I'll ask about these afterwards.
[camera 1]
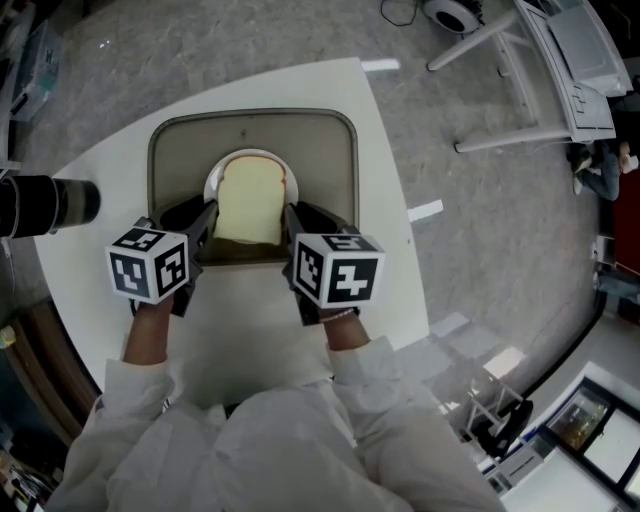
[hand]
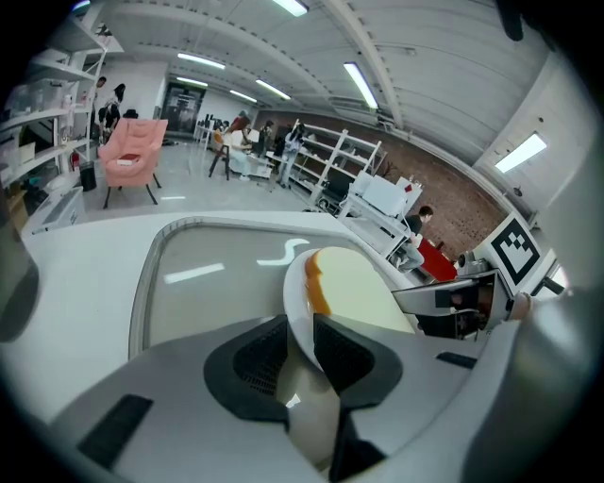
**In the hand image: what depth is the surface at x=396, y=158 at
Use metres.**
3.00 meters

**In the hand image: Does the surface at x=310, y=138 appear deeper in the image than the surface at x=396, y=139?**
Yep

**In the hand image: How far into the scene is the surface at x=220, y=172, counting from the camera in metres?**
2.88 meters

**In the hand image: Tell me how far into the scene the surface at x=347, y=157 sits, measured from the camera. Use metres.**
3.58 meters

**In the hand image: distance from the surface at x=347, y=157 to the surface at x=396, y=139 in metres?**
1.46 meters

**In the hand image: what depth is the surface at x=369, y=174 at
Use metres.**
3.49 meters

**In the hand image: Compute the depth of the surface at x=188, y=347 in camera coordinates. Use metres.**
0.09 meters

